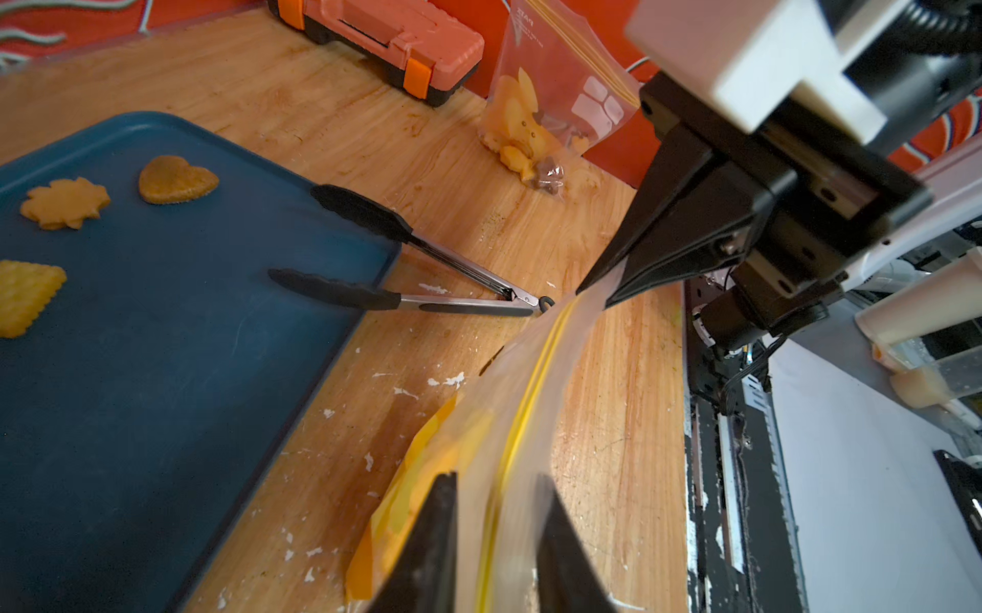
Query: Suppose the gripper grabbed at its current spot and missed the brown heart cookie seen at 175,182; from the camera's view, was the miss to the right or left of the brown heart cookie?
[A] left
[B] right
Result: B
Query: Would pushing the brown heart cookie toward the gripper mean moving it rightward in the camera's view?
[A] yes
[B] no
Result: A
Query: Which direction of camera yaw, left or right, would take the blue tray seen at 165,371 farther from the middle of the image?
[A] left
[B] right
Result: B
